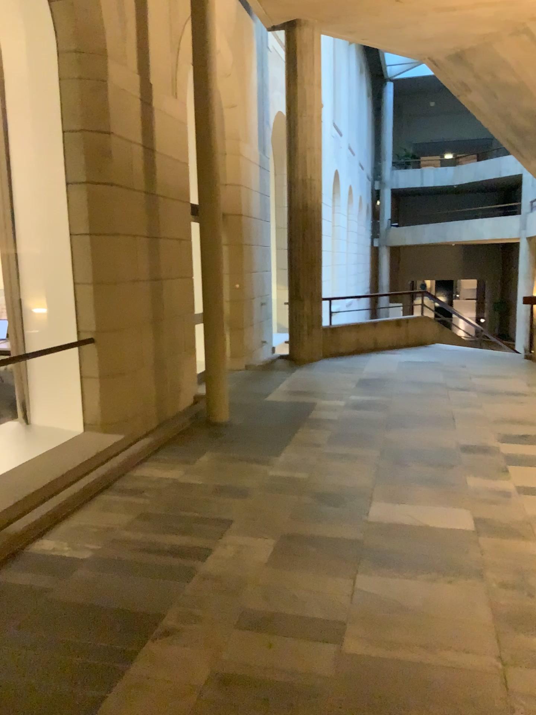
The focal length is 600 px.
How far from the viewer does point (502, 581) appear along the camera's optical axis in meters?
2.79

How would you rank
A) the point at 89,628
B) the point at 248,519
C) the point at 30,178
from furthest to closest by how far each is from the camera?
the point at 30,178, the point at 248,519, the point at 89,628

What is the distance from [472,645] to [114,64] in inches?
179

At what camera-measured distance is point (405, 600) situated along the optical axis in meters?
2.65

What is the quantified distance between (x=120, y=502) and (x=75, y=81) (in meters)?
3.20

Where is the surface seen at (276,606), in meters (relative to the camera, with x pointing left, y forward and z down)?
(-0.04, 2.62, 1.12)

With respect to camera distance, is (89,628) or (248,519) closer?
(89,628)

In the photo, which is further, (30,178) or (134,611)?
(30,178)

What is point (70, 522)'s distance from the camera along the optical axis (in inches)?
138

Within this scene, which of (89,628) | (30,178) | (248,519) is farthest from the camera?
(30,178)

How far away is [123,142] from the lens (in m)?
4.77

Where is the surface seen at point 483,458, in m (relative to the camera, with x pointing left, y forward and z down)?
(-1.61, 4.43, 0.81)

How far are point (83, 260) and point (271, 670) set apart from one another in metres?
3.55

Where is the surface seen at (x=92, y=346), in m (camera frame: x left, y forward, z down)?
(1.45, 4.93, -0.03)

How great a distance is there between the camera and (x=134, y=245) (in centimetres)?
493

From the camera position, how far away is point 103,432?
16.3 ft

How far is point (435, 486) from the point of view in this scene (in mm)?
3945

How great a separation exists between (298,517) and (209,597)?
3.19ft

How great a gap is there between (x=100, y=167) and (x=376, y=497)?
3.27 meters

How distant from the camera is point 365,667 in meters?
2.21

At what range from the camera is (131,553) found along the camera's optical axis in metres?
3.12

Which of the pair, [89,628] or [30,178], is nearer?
[89,628]

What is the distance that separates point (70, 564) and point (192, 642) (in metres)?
0.95
